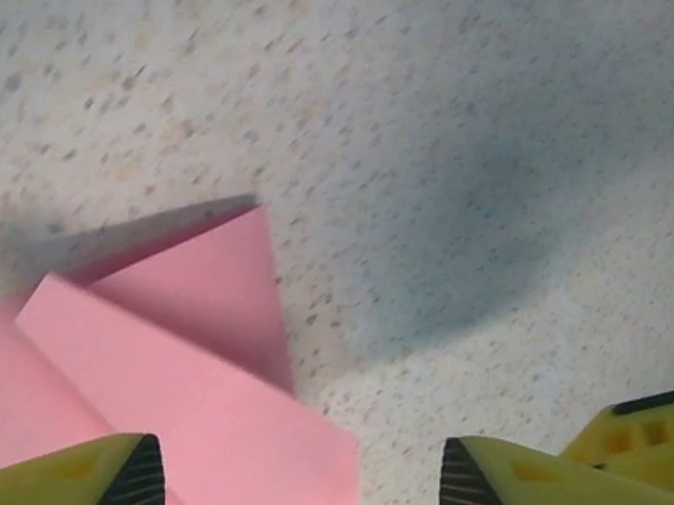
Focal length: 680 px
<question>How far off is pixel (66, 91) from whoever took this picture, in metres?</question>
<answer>Pixel (66, 91) sits about 0.157 metres away.</answer>
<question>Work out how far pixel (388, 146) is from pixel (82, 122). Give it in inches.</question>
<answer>It's about 4.5 inches.</answer>
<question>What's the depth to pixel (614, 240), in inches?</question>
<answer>15.1 inches from the camera.</answer>
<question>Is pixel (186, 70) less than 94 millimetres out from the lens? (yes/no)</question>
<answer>no</answer>
